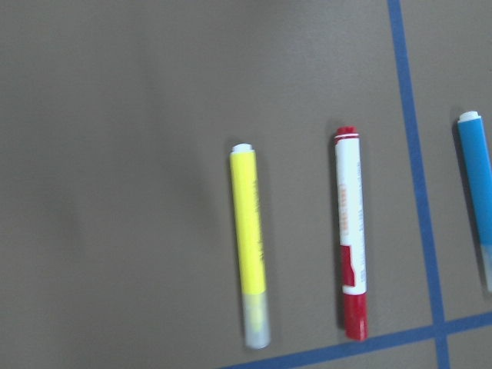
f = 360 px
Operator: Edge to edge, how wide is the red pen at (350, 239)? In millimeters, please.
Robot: 16mm
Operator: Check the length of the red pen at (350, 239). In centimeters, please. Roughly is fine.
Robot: 14cm
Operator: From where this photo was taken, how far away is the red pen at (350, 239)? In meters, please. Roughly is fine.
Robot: 0.23m
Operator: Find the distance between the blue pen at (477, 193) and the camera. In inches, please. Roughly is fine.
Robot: 10in
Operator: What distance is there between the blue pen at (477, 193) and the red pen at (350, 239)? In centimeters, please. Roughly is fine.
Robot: 10cm
